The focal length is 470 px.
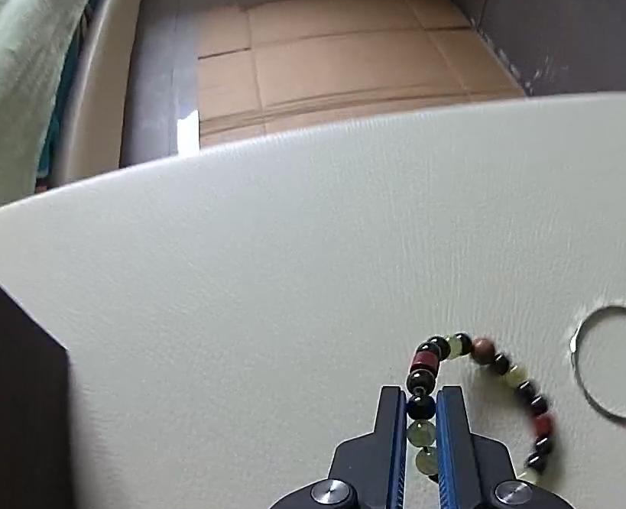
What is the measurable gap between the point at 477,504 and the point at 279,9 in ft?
4.141

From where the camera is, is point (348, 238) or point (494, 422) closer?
point (494, 422)

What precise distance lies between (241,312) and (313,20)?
109.7 centimetres

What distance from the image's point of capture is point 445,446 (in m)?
0.090

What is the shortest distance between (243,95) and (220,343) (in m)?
0.849

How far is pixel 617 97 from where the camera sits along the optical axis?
23.8 cm

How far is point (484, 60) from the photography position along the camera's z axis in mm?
985

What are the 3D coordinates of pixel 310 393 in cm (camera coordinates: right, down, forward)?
(-0.2, 4.8, 15.7)

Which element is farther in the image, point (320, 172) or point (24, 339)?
point (320, 172)

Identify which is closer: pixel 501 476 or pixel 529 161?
pixel 501 476

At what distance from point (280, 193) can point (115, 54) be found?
70.4 centimetres

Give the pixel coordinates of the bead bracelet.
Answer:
[491,405]

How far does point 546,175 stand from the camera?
0.205 meters

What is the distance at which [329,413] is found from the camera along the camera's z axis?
154 mm

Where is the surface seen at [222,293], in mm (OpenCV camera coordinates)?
(-35, 14, 179)

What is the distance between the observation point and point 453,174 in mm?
206

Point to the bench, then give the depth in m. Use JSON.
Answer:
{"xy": [277, 283], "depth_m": 0.181}

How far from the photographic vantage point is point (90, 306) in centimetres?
17.8

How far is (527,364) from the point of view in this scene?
15.7 centimetres
